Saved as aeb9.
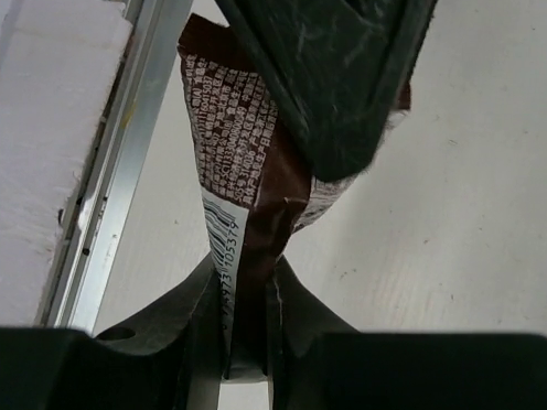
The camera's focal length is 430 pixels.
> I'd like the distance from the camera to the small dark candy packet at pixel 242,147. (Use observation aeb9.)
roughly 9.6 centimeters
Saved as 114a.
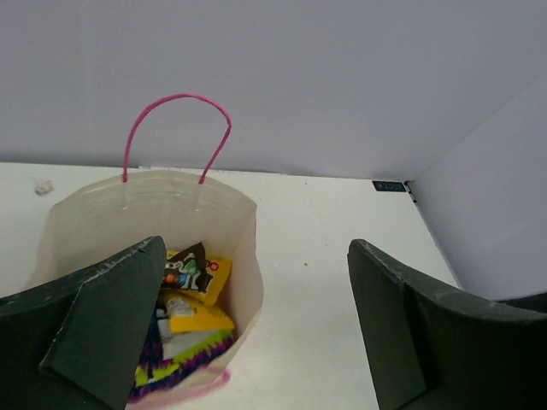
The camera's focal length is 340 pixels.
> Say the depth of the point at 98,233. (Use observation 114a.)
roughly 33.6 centimeters
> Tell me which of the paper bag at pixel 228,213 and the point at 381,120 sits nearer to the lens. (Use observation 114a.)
the paper bag at pixel 228,213
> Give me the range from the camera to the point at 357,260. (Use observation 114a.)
roughly 13.5 centimeters
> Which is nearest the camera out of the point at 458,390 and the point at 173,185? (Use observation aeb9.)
the point at 458,390
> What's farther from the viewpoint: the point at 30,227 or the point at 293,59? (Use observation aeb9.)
the point at 30,227
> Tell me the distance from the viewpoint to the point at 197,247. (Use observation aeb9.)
roughly 29.3 centimeters
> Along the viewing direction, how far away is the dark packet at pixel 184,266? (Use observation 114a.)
roughly 39.7 centimeters
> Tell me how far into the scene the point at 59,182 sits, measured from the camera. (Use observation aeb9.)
roughly 31.2 centimeters
